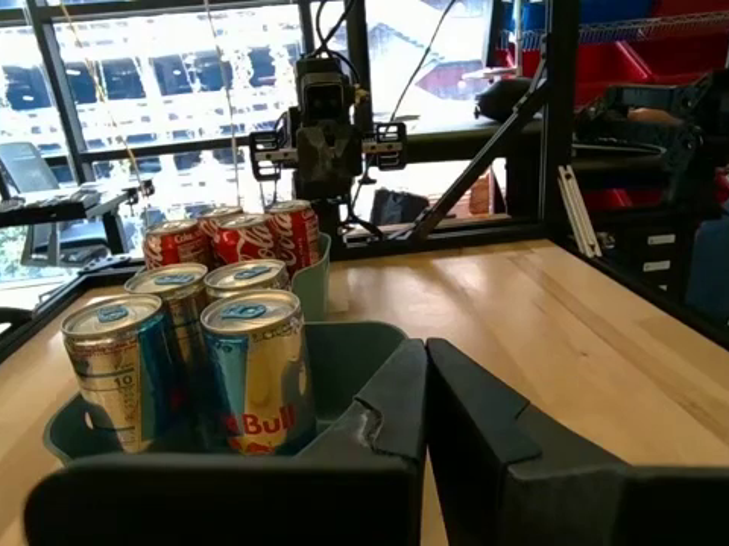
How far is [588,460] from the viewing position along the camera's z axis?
0.185 feet

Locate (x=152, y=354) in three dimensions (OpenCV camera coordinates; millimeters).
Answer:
(-117, 45, 270)

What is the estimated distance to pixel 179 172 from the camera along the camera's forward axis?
3490 millimetres

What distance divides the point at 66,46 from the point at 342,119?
11.988 ft

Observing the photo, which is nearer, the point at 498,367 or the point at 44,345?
the point at 498,367

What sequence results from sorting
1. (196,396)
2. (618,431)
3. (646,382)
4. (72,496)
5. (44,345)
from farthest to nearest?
(44,345) → (646,382) → (618,431) → (196,396) → (72,496)

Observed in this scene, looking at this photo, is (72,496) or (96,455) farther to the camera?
(96,455)

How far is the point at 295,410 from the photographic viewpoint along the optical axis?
0.260m

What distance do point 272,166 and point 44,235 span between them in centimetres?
339.1

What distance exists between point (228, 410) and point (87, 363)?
7.8 cm

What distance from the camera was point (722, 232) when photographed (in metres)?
0.852

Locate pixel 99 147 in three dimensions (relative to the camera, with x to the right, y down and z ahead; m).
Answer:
(-1.893, -0.894, 3.495)

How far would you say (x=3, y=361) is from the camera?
0.536 metres

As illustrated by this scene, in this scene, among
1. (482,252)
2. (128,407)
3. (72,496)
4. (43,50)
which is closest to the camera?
(72,496)

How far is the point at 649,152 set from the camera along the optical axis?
1.051m

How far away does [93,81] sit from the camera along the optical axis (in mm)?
3331

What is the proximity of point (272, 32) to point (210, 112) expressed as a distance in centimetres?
69.7

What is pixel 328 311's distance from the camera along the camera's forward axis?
0.617m

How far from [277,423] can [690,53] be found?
2948 millimetres

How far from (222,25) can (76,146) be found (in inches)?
52.50

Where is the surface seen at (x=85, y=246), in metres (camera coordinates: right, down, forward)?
(-1.808, -0.172, 3.170)

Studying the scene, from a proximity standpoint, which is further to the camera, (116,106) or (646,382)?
(116,106)

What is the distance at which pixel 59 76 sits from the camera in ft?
10.988
